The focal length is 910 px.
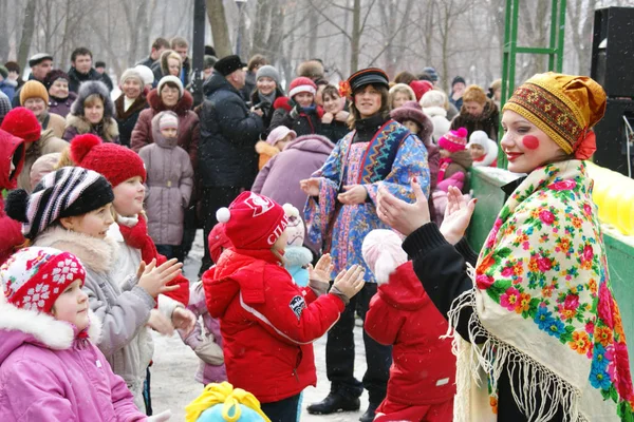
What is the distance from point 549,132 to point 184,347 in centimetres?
505

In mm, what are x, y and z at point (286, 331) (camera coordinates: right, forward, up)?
(-145, 4395, -582)

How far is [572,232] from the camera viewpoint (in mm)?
2756

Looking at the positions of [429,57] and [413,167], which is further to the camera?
[429,57]

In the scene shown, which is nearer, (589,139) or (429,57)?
(589,139)

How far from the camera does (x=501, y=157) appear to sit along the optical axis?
8.98 meters

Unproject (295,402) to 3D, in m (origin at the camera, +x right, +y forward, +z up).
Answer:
(-0.11, 4.68, -0.98)

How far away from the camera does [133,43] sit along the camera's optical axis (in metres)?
35.5

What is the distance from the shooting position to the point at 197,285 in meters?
5.52

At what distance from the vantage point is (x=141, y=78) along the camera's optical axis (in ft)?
35.3

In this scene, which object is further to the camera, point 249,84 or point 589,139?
point 249,84

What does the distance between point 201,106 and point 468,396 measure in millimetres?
7667

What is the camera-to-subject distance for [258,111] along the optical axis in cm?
1008

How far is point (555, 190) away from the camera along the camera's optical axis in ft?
9.34

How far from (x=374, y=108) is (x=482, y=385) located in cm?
333

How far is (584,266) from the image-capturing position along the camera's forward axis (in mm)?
2748

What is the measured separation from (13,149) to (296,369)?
177 cm

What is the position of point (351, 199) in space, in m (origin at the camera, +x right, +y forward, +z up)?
(0.21, 5.59, 0.07)

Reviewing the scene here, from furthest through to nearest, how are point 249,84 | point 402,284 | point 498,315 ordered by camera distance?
point 249,84 > point 402,284 > point 498,315

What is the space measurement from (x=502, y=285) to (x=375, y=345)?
3.14 metres

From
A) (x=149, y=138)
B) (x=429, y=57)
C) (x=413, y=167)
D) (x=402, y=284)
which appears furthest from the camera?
(x=429, y=57)

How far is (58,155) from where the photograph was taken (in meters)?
6.30

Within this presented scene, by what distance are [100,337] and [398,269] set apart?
5.66 ft
